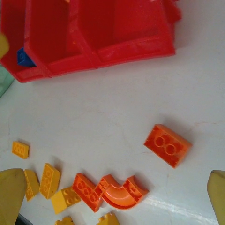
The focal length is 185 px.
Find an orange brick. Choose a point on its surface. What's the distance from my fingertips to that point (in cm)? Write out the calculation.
Where the fingertips would meet: at (117, 178), depth ≈ 9.4 cm
Orange brick: at (168, 145), depth ≈ 21.9 cm
Forward = object depth - fingertip depth = 21.9 - 9.4 = 12.5 cm
Right of the fingertips ≈ 6.3 cm
Down from the fingertips ≈ 0.6 cm
Total distance = sqrt(forward^2 + right^2 + down^2) = sqrt(12.5^2 + 6.3^2 + 0.6^2) = 14.0 cm
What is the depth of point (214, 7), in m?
0.214
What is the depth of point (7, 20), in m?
0.393
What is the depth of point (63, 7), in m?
0.363
